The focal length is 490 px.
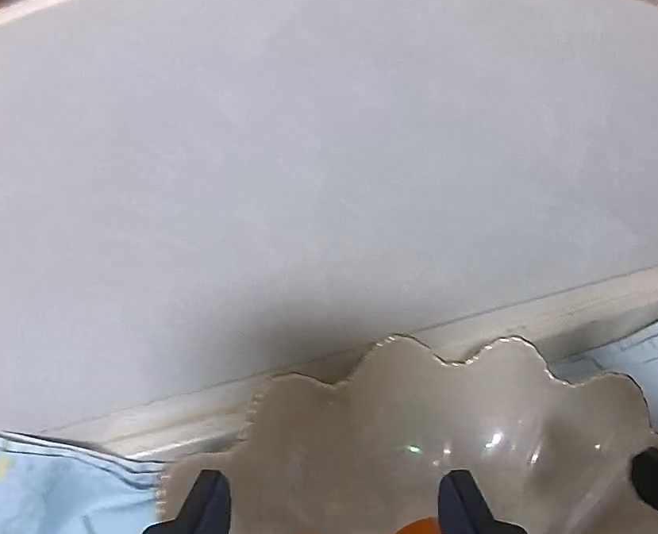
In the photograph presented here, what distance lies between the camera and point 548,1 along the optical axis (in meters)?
0.166

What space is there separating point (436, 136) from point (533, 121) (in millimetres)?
51

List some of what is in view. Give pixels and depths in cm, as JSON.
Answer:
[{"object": "bowl", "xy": [419, 404], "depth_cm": 23.5}]

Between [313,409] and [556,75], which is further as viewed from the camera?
[313,409]

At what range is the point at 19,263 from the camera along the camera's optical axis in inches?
6.20

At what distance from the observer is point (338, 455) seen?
0.727ft

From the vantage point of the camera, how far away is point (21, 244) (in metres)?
0.154

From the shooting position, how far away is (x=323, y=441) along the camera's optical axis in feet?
0.723

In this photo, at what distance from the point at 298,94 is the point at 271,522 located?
0.591 feet

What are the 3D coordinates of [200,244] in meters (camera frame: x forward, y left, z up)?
(0.184, 0.049, 0.009)

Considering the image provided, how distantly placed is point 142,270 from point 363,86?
4.24 inches

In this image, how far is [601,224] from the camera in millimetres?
260

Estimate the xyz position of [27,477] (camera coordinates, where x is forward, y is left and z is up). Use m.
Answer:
(0.185, 0.146, -0.094)

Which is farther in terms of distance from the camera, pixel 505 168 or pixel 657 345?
pixel 657 345

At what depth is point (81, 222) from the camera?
0.524ft

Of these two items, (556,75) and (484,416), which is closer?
(556,75)

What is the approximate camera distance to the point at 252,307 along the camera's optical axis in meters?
0.212

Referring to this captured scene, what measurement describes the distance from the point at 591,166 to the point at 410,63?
0.409ft
